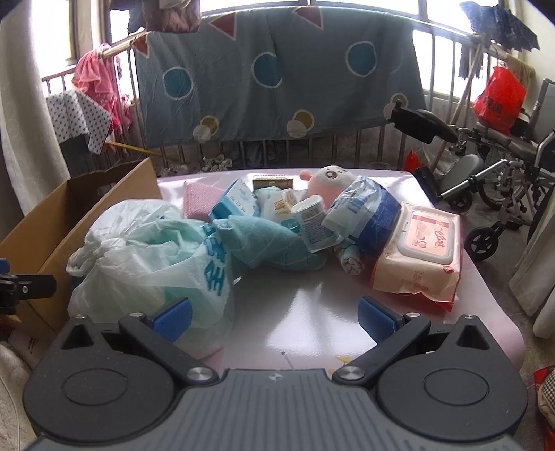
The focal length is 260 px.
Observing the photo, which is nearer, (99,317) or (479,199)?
(99,317)

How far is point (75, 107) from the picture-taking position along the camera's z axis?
0.804m

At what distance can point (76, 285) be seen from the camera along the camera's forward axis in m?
0.231

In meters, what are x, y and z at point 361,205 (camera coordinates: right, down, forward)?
(0.106, -0.038, 0.306)

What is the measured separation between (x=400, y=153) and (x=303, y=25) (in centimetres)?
97.9

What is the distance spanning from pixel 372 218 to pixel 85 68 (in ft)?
6.468

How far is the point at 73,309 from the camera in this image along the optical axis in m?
0.199

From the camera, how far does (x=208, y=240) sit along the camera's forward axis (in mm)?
247

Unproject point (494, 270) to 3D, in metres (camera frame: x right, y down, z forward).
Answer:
(0.964, 0.152, 0.826)

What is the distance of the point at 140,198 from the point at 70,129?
87.6 centimetres

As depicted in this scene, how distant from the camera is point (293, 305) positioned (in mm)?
300

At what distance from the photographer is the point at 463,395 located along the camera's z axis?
40 mm

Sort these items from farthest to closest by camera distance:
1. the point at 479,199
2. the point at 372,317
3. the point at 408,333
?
the point at 479,199
the point at 372,317
the point at 408,333

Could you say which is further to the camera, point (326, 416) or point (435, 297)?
point (435, 297)

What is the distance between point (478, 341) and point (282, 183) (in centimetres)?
41.6

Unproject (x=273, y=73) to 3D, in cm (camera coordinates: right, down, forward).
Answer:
(-0.9, -89.2, 122.0)

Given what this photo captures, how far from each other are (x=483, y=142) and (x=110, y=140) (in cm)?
230.6

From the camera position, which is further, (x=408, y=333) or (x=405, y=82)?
(x=405, y=82)

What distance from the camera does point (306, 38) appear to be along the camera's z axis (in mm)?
1081

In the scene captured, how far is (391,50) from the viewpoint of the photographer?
1045 mm

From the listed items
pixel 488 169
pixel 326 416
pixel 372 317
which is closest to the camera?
pixel 326 416

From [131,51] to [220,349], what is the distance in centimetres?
184.8

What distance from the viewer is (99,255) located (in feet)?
0.678
